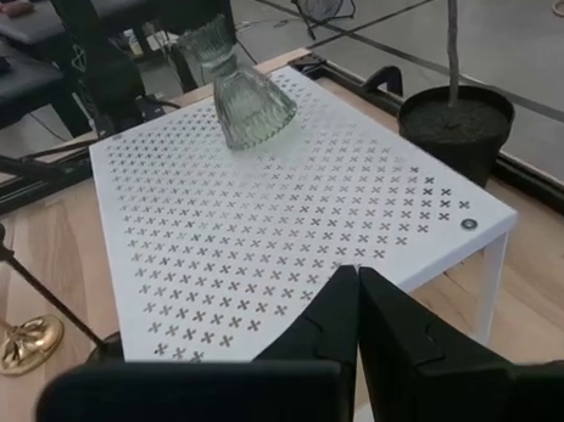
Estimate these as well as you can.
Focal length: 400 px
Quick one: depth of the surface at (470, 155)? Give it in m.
Estimated at 0.380 m.
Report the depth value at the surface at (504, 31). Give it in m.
About 2.825 m.
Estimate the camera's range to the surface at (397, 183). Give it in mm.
Roughly 263 mm.
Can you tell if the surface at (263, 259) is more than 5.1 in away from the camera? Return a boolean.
True
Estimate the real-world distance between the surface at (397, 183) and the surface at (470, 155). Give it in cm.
Around 16.5 cm, point to point.
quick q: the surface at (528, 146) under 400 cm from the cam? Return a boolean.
True
